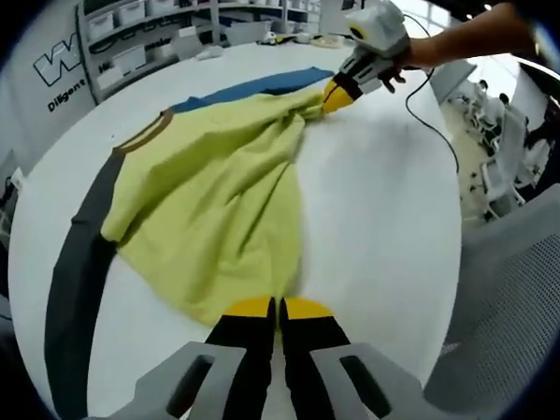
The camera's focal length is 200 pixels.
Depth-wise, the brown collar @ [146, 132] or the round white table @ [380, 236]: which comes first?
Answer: The round white table
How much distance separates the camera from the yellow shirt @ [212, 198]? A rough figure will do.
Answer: 18 cm
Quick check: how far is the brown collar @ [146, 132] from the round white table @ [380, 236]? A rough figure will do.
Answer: 37 cm
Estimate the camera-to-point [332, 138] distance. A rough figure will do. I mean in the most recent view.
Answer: 25 cm
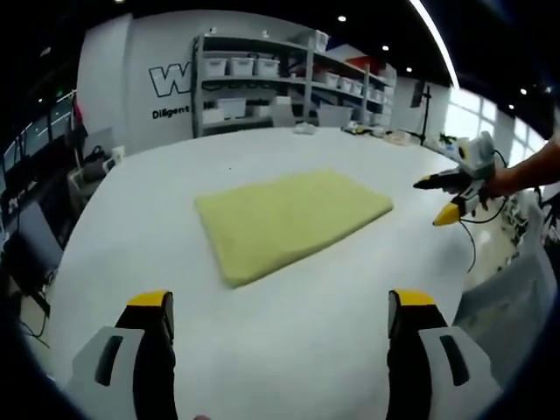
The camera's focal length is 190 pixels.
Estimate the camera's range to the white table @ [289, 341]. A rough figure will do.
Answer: 15 cm
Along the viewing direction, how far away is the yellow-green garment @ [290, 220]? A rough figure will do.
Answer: 31 cm
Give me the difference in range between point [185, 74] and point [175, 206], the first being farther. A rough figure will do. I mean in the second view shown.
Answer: 138 cm
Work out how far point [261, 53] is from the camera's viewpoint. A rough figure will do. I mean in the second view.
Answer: 209 cm
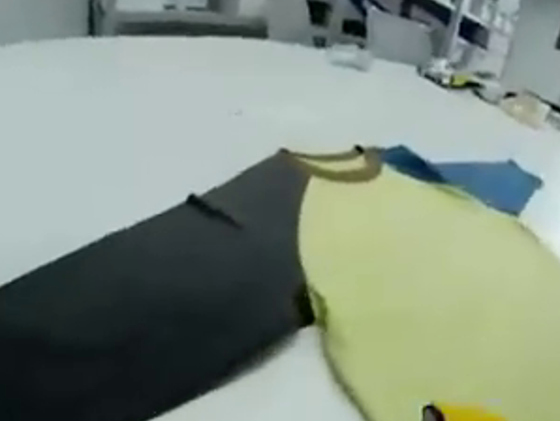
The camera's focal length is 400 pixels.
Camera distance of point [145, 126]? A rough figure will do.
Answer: 43 cm
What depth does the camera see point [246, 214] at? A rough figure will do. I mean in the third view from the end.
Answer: 17 cm
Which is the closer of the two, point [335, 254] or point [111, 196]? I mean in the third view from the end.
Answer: Point [335, 254]
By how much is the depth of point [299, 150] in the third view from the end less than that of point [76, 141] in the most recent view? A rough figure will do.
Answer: 13 cm
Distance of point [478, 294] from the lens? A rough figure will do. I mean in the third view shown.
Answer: 30 cm
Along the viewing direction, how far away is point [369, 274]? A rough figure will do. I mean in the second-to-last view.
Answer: 22 cm
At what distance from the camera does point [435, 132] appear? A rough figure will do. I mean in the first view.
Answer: 30 cm
